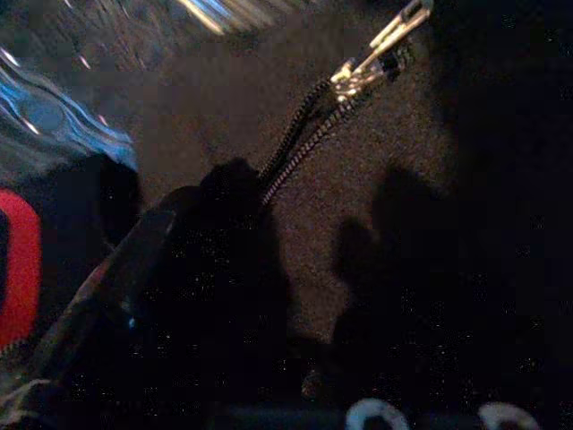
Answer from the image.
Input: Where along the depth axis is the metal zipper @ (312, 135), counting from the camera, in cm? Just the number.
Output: 9.4
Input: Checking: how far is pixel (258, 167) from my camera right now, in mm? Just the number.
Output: 99
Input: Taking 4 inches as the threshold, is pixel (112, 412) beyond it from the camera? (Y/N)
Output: N.
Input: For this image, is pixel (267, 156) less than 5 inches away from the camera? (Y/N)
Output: Y.
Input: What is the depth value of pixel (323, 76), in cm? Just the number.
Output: 9.2
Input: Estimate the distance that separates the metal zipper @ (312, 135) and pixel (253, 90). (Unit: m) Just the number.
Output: 0.023
